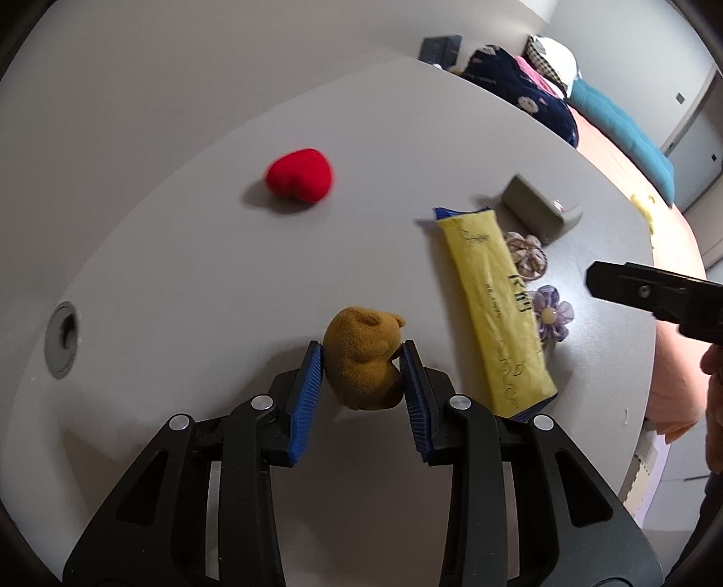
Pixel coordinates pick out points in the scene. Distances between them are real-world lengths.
1. What's the distance between point column 388, row 184 and point column 477, row 93?
approximately 28.7 cm
2. What's the distance between point column 303, row 138 and point column 384, row 146?
approximately 7.5 cm
3. What's the distance between point column 299, row 53 and point column 234, row 128?
approximately 10.6 cm
4. What depth does the camera see point column 384, row 146 at?
approximately 23.1 cm
5. Is the camera more than 15 cm away from point column 388, row 184? Write 1 for yes and 0 for no.
1
6. Give me the depth of point column 246, row 256.
approximately 17.1 cm
